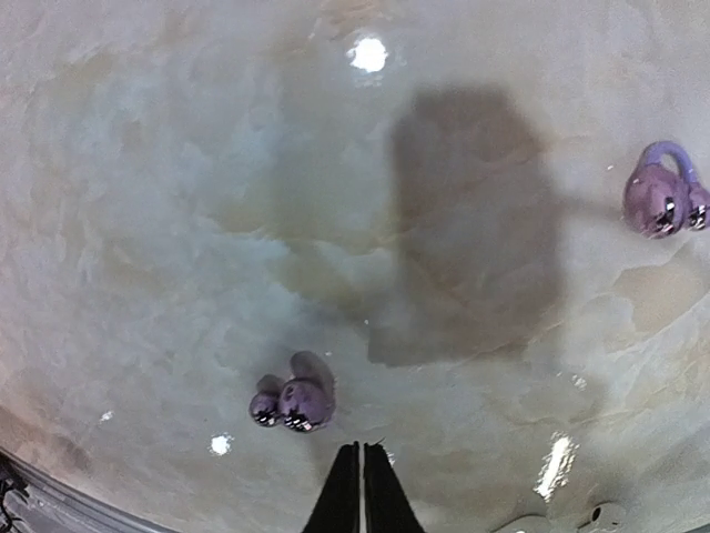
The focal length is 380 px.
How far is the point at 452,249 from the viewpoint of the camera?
99mm

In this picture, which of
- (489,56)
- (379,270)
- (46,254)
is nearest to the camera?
(489,56)

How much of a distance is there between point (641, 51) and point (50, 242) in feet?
0.70

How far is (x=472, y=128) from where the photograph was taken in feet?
0.28

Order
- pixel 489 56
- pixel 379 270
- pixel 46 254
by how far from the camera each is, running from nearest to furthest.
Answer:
pixel 489 56, pixel 379 270, pixel 46 254

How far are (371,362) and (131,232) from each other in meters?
0.09

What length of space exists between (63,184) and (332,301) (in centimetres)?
11.0

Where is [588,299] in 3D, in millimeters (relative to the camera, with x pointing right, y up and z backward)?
(68, -10, -97)

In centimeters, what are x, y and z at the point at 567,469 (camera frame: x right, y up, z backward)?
(8.8, -8.5, -12.5)

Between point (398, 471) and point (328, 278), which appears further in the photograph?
point (398, 471)

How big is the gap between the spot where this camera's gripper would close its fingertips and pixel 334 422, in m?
0.04

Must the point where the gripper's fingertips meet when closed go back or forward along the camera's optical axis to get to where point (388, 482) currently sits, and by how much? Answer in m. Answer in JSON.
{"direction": "back", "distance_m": 0.021}

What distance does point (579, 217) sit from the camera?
0.293 ft

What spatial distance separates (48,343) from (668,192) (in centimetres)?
25.5

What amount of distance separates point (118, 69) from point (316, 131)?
0.07 m

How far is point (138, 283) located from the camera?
0.394 feet

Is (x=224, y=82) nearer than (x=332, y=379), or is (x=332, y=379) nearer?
(x=224, y=82)

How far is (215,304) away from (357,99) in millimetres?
77

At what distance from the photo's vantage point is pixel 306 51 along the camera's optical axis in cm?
8.4

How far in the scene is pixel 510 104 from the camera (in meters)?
0.08

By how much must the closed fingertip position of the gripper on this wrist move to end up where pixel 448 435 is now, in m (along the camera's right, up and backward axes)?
(0.032, -0.009, -0.031)

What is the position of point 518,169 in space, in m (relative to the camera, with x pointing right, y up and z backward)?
(0.041, 0.024, -0.088)

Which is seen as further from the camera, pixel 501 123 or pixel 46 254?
pixel 46 254

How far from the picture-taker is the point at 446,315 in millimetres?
106

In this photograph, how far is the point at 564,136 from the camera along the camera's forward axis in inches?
3.24

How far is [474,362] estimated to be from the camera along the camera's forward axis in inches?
4.36

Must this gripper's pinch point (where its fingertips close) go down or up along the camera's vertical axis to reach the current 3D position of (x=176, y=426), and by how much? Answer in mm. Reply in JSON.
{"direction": "down", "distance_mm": 21}
